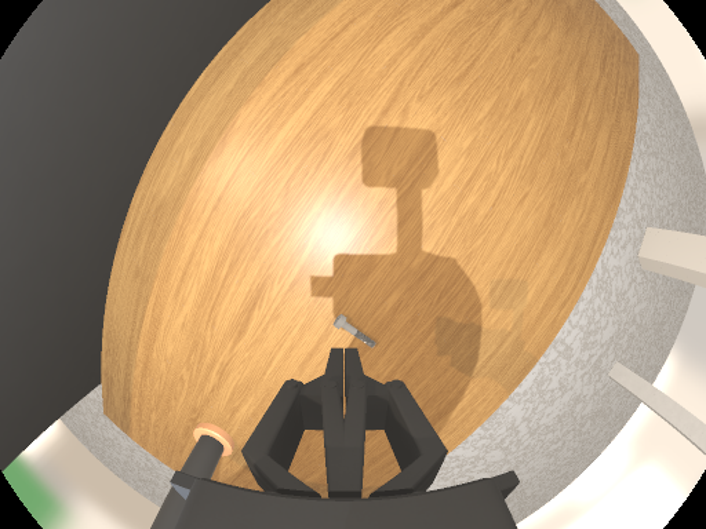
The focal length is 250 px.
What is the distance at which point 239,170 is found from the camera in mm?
300

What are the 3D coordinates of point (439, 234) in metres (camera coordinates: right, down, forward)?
(0.114, -0.039, 0.321)

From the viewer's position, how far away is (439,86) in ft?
0.923

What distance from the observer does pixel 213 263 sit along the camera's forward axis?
0.323m

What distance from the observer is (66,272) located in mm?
262

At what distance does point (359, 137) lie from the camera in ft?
0.971

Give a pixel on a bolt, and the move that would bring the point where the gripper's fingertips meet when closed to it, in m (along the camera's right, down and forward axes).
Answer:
(352, 329), offset (0.004, 0.034, 0.203)

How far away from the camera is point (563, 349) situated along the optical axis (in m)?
1.132

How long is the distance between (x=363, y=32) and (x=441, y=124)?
0.188m

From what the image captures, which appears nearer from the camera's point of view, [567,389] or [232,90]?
[232,90]

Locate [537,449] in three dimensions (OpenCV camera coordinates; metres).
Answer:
(1.560, 1.572, 1.332)

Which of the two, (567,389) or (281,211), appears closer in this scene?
(281,211)

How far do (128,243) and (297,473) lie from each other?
561 millimetres

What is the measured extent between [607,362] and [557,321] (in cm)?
200.6

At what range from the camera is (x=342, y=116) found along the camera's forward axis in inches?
11.42

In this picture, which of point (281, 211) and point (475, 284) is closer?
point (281, 211)

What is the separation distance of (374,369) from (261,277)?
0.211 metres

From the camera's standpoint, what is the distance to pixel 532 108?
0.931 ft
